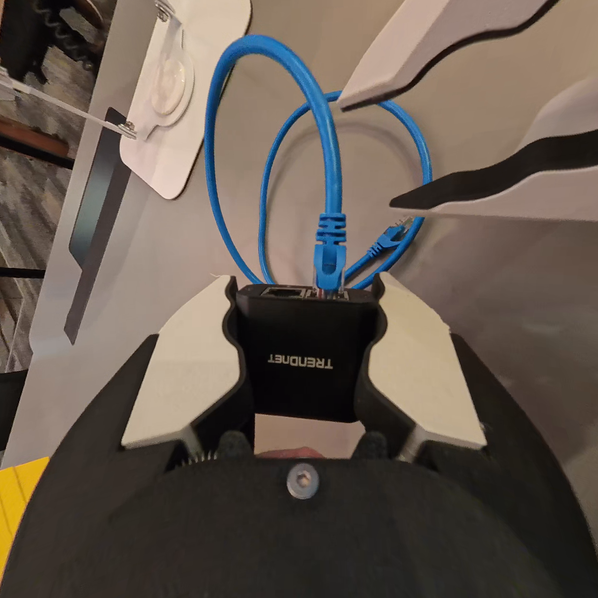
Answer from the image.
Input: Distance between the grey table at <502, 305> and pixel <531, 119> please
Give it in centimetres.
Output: 11
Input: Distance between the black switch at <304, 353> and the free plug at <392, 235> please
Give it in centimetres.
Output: 13
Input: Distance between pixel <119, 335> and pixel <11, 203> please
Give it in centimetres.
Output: 374
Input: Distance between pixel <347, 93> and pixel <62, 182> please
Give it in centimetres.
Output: 294
